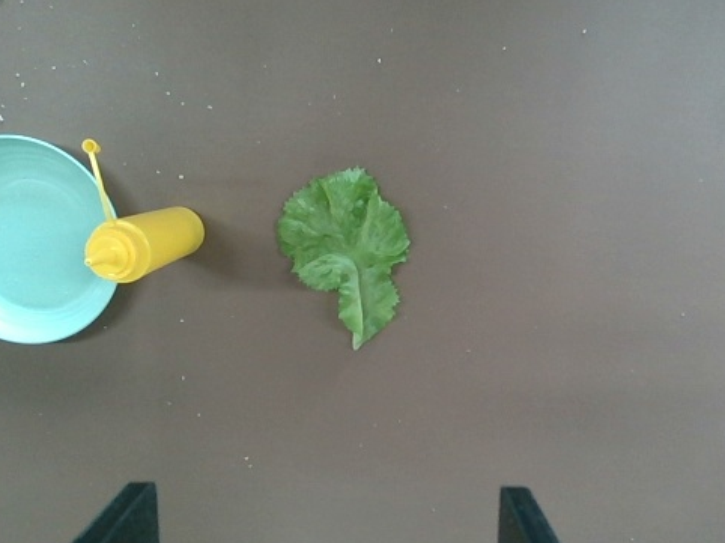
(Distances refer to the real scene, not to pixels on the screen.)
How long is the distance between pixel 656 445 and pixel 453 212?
321 millimetres

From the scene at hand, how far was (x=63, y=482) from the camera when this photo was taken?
0.621m

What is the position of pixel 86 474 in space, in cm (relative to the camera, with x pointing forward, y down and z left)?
(61.8, 21.8, 29.6)

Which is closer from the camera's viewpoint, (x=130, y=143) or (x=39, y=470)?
(x=130, y=143)

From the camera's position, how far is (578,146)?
54.0 centimetres

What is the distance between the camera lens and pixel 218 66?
0.542 meters

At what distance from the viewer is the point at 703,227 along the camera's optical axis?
21.54 inches

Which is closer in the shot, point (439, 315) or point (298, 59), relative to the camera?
point (298, 59)

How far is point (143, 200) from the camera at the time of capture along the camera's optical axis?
566 millimetres

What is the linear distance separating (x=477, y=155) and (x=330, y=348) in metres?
0.235

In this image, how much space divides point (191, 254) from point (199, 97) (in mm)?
149

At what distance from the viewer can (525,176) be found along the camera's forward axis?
1.793 ft

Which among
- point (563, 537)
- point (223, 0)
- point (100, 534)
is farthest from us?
point (563, 537)

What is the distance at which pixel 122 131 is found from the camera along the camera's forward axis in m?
0.555

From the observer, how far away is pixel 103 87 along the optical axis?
549 millimetres

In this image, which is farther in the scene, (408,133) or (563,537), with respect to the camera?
(563,537)

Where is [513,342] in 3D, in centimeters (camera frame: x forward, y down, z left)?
(57.4, 7.0, -15.0)

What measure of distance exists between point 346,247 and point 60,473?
1.297 ft

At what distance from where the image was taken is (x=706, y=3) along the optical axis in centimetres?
51.5

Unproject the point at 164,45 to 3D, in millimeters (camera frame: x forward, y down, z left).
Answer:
(540, -207, 181)

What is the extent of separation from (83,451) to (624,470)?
0.570 meters

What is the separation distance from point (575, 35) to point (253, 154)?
1.027ft

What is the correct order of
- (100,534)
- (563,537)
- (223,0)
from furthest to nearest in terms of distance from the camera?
(563,537) > (223,0) > (100,534)
